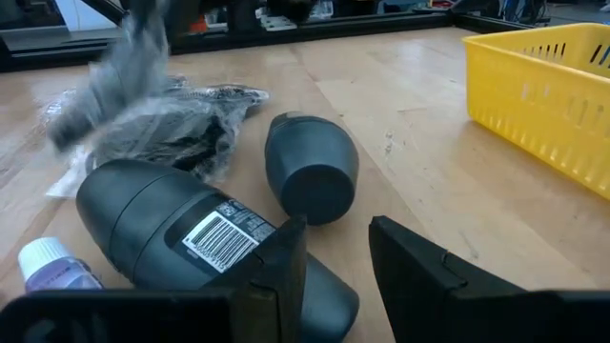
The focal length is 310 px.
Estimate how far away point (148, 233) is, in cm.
10.5
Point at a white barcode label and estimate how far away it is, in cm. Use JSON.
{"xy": [222, 241], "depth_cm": 10.3}
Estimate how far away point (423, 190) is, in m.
0.170
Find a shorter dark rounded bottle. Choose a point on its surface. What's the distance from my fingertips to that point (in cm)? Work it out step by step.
Where the fingertips would meet: pixel (336, 225), depth ≈ 10.9 cm
Shorter dark rounded bottle: pixel (310, 167), depth ≈ 12.4 cm
Forward = object depth - fingertip depth = 12.4 - 10.9 = 1.5 cm
Right of the fingertips ≈ -0.9 cm
Down from the fingertips ≈ -2.1 cm
Straight-line distance = √(forward² + right² + down²) = √(1.5² + (-0.9)² + (-2.1)²) = 2.7 cm
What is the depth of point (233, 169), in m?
0.197
